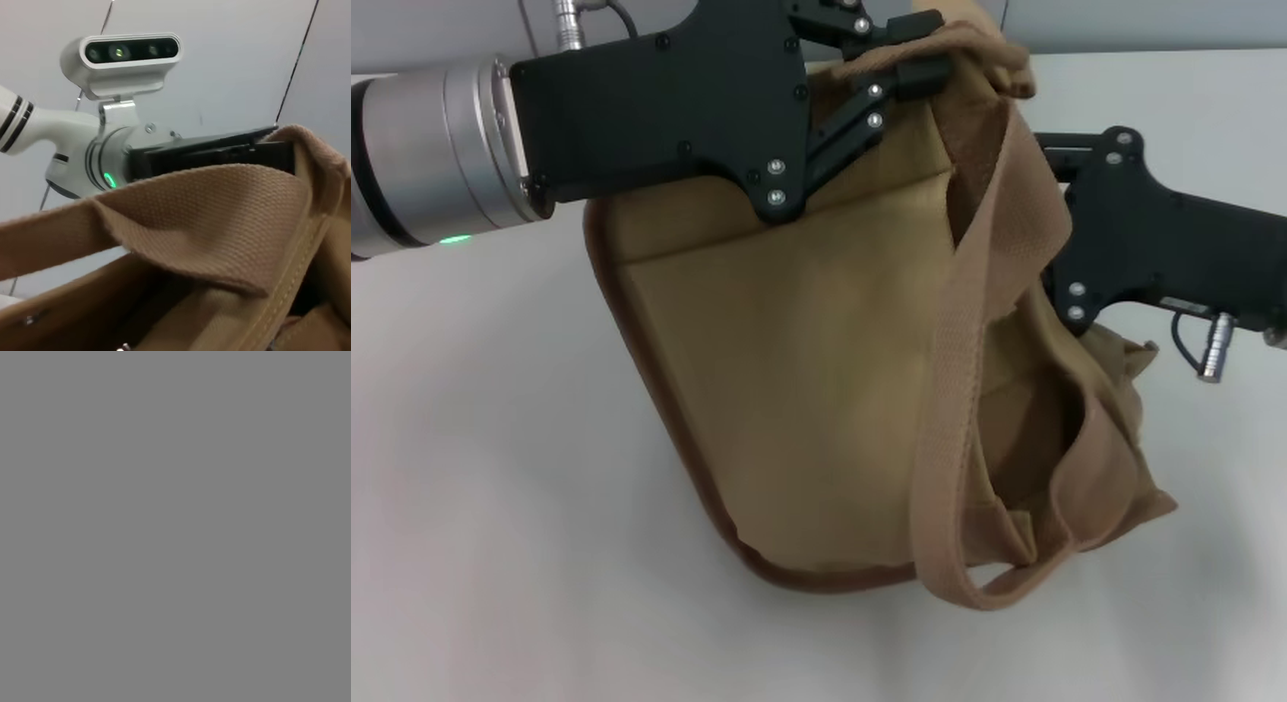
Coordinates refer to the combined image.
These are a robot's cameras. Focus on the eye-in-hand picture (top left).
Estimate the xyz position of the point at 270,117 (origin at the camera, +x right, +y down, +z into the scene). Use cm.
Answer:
(20.2, -12.4, 94.0)

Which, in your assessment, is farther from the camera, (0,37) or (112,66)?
(0,37)

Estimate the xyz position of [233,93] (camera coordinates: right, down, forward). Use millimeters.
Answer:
(118, -170, 910)

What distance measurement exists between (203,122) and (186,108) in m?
0.05

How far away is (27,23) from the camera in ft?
2.55

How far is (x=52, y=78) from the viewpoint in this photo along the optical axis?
800 mm

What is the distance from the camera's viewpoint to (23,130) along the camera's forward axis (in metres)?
0.43

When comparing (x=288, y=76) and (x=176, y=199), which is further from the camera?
(x=288, y=76)

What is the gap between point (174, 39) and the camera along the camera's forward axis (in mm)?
330

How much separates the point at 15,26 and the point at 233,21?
40.7cm

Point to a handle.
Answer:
(201, 212)

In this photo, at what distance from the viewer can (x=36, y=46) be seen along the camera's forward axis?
2.580 ft

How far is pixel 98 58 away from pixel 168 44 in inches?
2.26

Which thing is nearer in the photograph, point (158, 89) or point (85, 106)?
point (158, 89)

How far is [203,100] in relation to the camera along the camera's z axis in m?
0.90

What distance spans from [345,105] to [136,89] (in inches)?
21.76

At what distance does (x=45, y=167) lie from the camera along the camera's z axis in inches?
31.64

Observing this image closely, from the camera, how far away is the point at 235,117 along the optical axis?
92.1 centimetres
